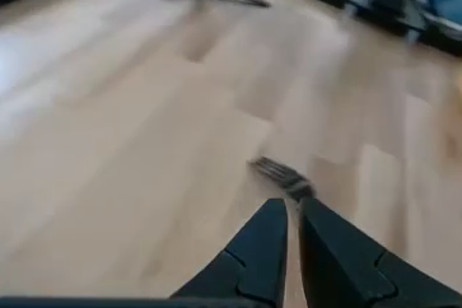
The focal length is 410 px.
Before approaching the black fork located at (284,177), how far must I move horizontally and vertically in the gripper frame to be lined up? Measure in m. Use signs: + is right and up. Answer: (0.009, -0.074)
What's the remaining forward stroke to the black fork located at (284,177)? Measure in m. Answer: 0.190
